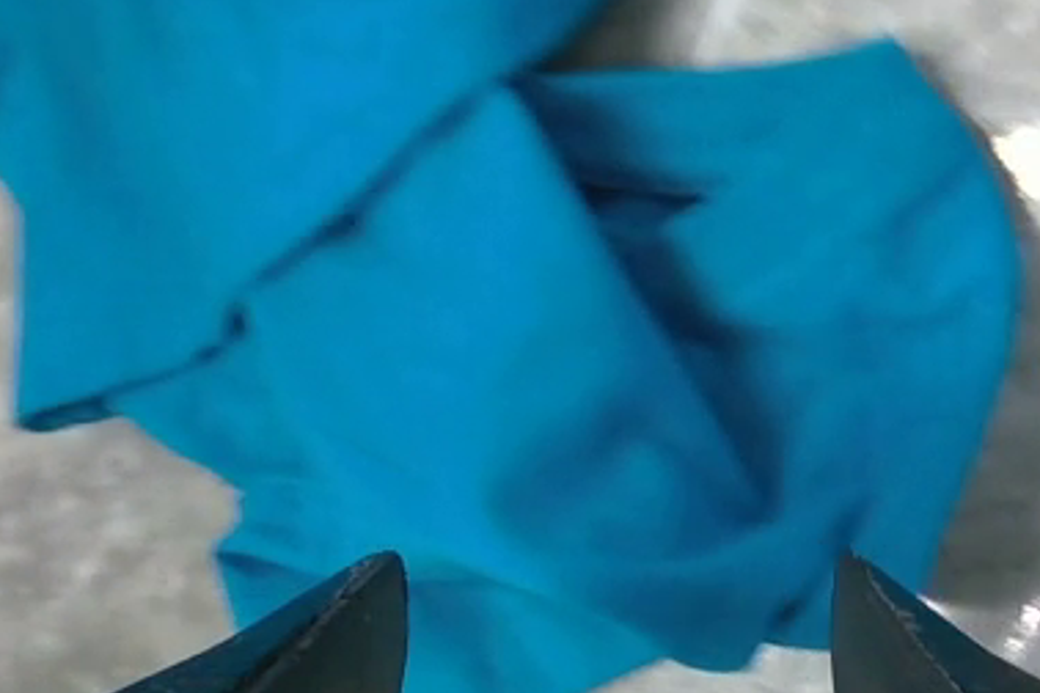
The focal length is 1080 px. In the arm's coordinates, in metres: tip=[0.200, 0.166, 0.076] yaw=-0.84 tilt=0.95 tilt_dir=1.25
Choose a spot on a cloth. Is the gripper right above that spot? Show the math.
Cloth: pixel (625, 347)
Going straight down, the gripper lands at: (725, 554)
Offset right in the picture ≈ -0.024 m
Offset up in the picture ≈ 0.033 m
Picture right, in the arm's axes = (cos(yaw), sin(yaw)) = (cos(-0.84), sin(-0.84)) = (0.667, -0.745)
Picture up, in the arm's axes = (-sin(yaw), cos(yaw)) = (0.745, 0.667)
Move = offset right × picture right + offset up × picture up = -0.024 × (0.667, -0.745) + 0.033 × (0.745, 0.667) = (0.009, 0.040) m
Goal = tip + move = (0.200, 0.166) + (0.009, 0.040) = (0.209, 0.206) m
Distance to move = √(0.009² + 0.040²) = 0.041 m
Lined up (within 0.02 m)? 0.041 ≥ 0.02, so no
